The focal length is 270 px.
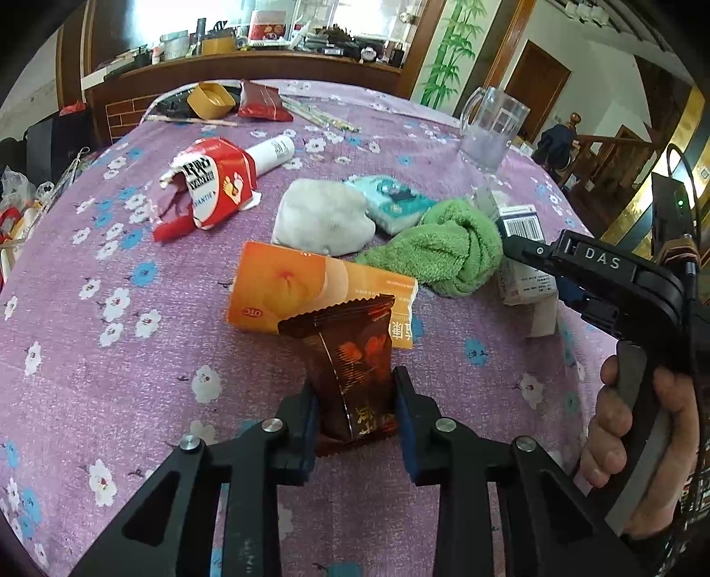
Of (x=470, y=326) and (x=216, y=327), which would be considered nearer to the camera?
(x=216, y=327)

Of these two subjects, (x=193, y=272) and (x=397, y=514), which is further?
(x=193, y=272)

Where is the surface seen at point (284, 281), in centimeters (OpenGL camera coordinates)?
(-3.6, 1.2, -13.7)

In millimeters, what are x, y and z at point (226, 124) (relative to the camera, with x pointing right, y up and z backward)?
(-181, 257, -294)

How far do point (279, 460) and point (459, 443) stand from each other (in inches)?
2.05

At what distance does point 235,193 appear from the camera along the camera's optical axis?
18.4 cm

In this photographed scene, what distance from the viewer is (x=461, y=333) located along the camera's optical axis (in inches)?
7.12

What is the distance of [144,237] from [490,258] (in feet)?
0.847

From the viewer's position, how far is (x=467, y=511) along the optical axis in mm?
44

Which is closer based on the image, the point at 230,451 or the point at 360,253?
the point at 230,451

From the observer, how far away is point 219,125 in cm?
29.2

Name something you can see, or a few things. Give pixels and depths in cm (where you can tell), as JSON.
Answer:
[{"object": "crinkly dark brown snack wrapper", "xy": [351, 355], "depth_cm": 9.6}, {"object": "purple flowered tablecloth", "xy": [111, 364]}]

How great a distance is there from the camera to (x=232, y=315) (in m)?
0.127

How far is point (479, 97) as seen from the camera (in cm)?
33.5

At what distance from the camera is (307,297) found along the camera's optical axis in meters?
0.138

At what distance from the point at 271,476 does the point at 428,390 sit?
112 mm

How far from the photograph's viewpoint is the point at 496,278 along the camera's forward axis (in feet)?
0.704

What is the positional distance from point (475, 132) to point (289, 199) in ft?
1.268
